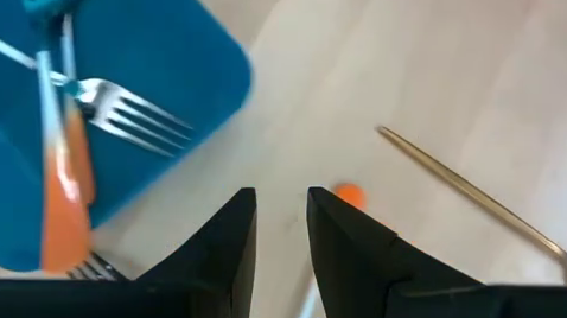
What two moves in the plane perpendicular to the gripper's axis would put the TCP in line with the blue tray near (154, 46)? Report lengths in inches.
left: 2.5 in, up: 1.1 in
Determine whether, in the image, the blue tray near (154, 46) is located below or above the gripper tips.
above
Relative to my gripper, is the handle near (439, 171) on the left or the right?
right
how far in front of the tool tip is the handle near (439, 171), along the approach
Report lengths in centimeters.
around 10.8 cm
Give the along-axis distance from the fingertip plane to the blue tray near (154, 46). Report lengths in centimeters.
around 13.2 cm
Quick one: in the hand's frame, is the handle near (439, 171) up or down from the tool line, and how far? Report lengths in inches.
down: 1.6 in
